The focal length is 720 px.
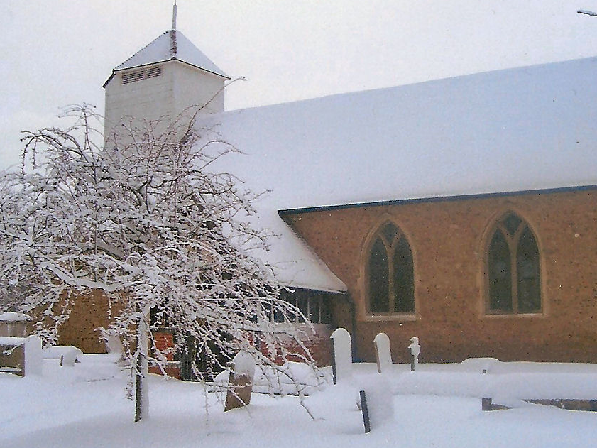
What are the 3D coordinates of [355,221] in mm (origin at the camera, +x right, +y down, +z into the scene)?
(1370, -51, 17128)

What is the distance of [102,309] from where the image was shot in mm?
16617

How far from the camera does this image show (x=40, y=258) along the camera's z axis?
7883 mm

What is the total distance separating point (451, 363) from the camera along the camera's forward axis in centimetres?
1554

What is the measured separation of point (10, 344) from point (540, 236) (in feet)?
36.5

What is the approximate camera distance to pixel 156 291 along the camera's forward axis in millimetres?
7505

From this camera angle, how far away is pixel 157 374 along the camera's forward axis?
13.6 meters

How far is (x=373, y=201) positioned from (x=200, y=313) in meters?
9.36

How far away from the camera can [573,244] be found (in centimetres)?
1490

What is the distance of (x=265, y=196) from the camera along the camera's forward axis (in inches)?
718

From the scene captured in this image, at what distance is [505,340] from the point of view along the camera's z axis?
15.3m

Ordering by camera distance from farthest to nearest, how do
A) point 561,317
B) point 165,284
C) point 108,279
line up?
1. point 561,317
2. point 108,279
3. point 165,284

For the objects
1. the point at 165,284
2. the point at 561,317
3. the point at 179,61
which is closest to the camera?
the point at 165,284

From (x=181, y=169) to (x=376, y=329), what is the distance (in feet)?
30.9

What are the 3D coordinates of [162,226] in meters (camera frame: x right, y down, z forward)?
(-1.48, 0.02, 7.95)

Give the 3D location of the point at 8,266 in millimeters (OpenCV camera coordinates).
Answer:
(-3045, 448, 7728)

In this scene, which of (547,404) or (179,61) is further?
(179,61)

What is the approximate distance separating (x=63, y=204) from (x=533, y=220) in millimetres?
10506

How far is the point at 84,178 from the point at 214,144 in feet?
39.4

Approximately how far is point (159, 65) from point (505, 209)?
11536 millimetres

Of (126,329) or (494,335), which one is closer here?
(126,329)

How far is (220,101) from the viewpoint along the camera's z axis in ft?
76.1
